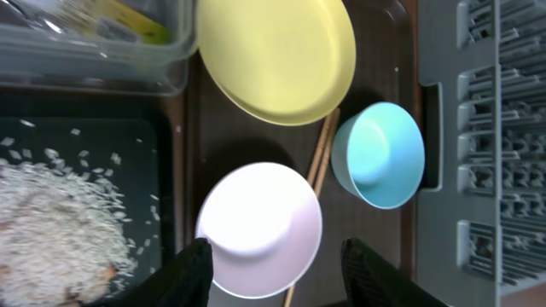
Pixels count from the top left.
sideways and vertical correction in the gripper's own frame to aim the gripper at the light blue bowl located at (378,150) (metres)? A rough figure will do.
right: 0.14, down: 0.08

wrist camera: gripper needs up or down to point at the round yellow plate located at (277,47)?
up

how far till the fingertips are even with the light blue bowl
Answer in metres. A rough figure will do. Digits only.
0.26

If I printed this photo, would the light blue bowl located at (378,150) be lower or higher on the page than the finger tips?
higher

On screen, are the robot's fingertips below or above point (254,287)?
above

